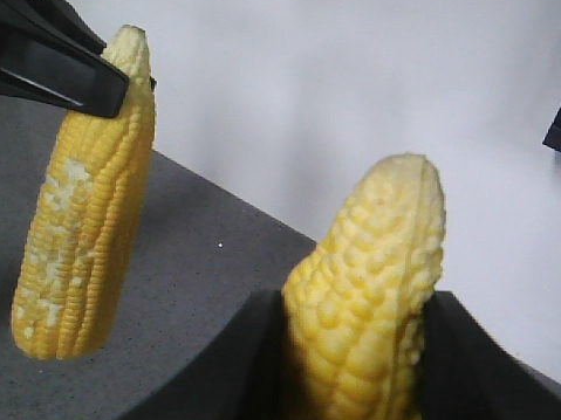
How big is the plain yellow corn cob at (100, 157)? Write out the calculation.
Actual size ~ 17.5 cm
Edge pixels: (50, 357), (134, 28)
Size in pixels = sqrt((134 - 50)**2 + (357 - 28)**2) = 340 px
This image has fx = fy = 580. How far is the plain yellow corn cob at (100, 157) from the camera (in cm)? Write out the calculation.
Distance = focal length * actual size / size in pixels = 580 * 17.5 / 340 = 29.9 cm
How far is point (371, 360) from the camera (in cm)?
8.9
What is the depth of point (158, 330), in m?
0.62
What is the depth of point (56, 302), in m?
0.30
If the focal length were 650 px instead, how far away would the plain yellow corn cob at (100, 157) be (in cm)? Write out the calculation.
Distance = focal length * actual size / size in pixels = 650 * 17.5 / 340 = 33.5 cm
